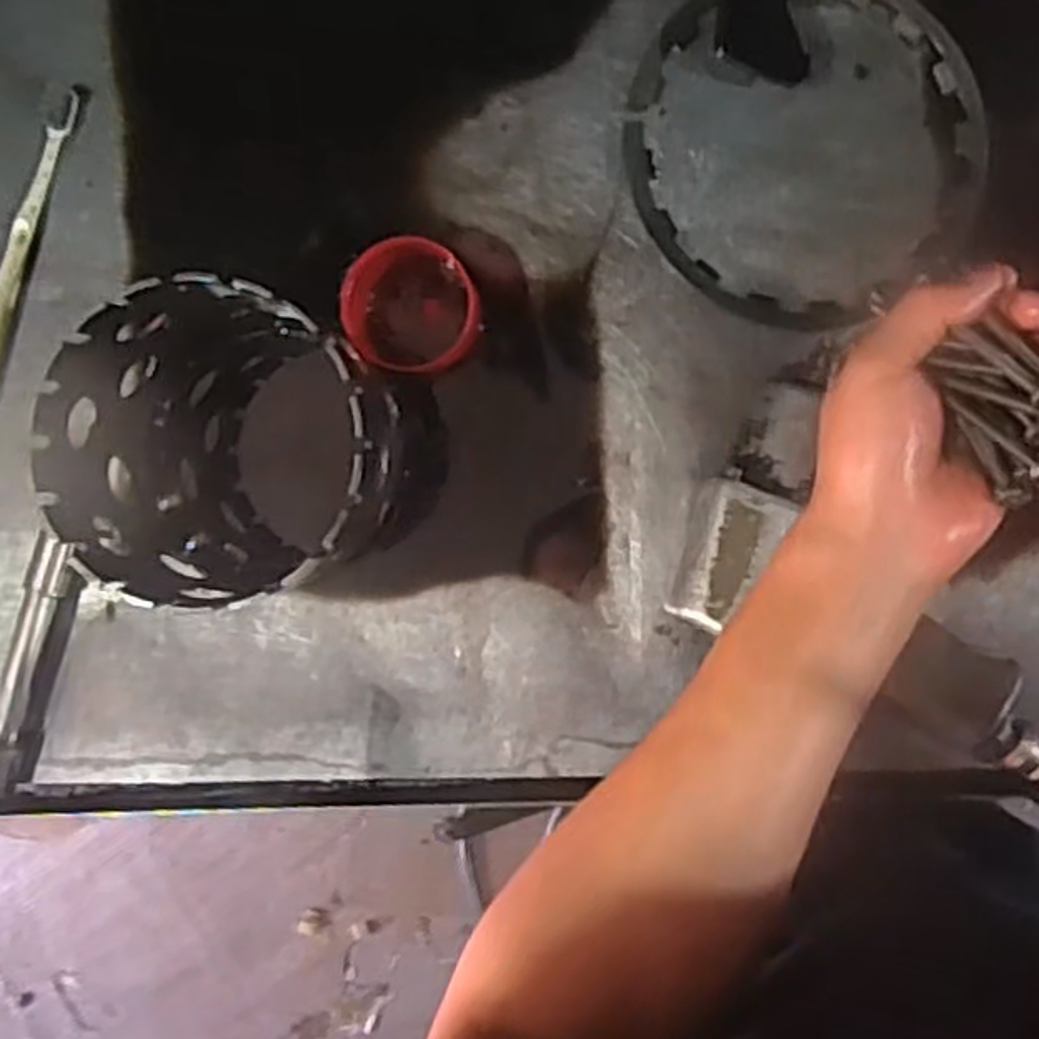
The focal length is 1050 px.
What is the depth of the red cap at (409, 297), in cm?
54.4
